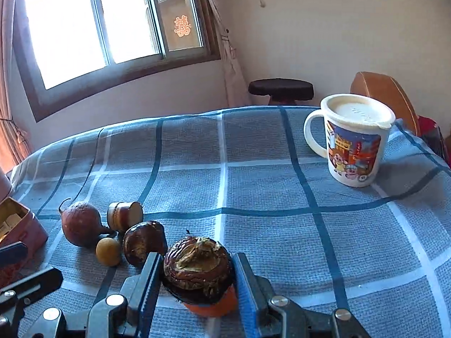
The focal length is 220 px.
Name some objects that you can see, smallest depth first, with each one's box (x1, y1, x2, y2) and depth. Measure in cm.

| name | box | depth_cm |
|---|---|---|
| dark red beetroot | [162, 236, 234, 305] | 10.3 |
| orange round object | [183, 285, 238, 317] | 13.3 |
| white printed mug | [304, 94, 396, 187] | 17.3 |
| dark red beetroot | [123, 221, 167, 267] | 18.8 |
| small tan ball | [95, 237, 121, 267] | 19.6 |
| dark red beetroot | [58, 198, 113, 247] | 20.8 |
| black round stool | [248, 78, 314, 105] | 159.6 |

